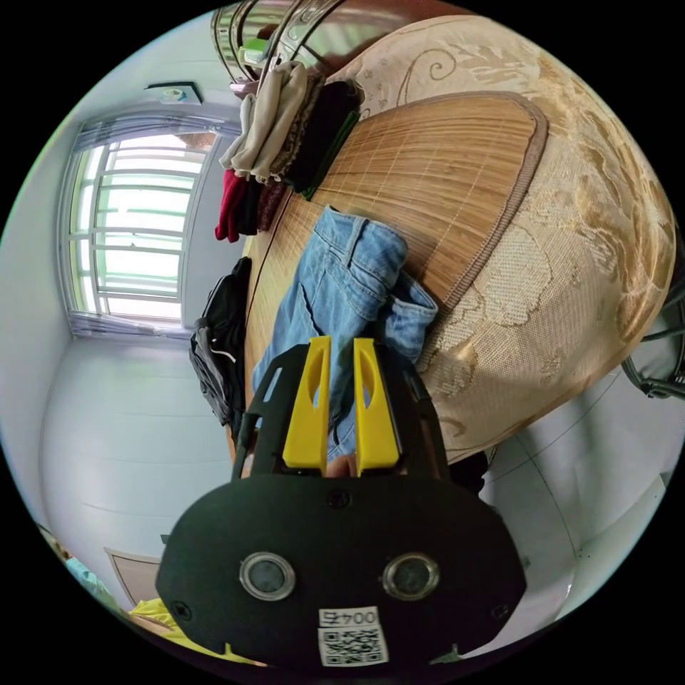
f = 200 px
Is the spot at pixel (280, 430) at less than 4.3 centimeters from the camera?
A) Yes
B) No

B)

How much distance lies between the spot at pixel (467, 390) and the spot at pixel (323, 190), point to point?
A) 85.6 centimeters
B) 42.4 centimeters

B)

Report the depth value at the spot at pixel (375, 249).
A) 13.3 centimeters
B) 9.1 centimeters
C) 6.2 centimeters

A)

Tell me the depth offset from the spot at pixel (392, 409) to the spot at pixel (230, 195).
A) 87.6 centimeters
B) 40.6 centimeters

B)

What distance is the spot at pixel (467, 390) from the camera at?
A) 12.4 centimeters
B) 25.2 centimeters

A)

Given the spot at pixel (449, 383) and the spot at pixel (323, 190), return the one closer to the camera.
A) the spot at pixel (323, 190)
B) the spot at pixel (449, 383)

B)

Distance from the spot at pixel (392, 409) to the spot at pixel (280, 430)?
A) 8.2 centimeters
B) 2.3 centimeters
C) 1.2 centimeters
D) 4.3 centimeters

D)

